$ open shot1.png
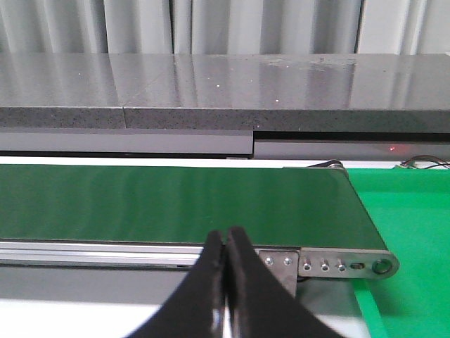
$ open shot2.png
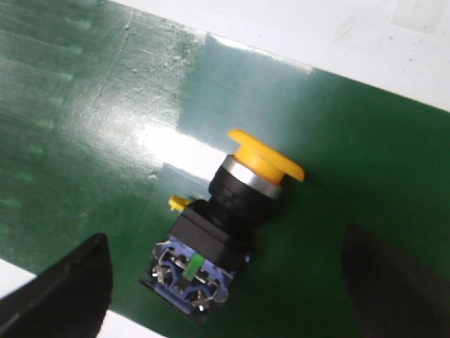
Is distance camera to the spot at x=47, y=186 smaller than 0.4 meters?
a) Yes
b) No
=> a) Yes
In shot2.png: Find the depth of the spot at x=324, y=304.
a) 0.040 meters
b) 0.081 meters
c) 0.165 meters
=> c) 0.165 meters
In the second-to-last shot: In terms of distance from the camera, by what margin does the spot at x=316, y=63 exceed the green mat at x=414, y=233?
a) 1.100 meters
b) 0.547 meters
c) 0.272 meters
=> b) 0.547 meters
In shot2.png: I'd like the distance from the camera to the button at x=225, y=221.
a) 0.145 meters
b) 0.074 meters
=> a) 0.145 meters
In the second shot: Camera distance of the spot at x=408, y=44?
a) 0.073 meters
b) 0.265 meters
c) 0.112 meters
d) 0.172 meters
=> d) 0.172 meters
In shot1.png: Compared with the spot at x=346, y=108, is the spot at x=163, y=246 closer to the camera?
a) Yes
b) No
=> a) Yes
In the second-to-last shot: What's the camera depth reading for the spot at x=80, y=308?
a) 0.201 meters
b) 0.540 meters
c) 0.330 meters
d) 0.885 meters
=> c) 0.330 meters
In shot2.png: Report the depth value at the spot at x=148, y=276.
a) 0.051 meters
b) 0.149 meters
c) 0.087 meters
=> b) 0.149 meters
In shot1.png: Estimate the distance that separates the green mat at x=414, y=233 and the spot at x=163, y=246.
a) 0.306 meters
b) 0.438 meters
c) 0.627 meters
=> a) 0.306 meters
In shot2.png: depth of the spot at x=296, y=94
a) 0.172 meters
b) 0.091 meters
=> a) 0.172 meters
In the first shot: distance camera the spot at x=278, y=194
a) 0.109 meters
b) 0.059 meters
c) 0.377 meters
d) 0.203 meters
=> c) 0.377 meters
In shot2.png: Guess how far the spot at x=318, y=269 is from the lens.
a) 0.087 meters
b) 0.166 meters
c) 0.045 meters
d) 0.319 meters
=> b) 0.166 meters
